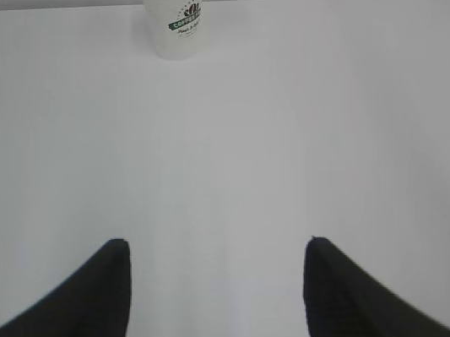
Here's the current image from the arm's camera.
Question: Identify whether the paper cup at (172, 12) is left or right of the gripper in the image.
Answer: left

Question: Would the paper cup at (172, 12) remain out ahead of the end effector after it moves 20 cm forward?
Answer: yes

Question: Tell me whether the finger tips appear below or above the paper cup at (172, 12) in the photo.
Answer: below

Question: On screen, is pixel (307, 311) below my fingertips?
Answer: yes

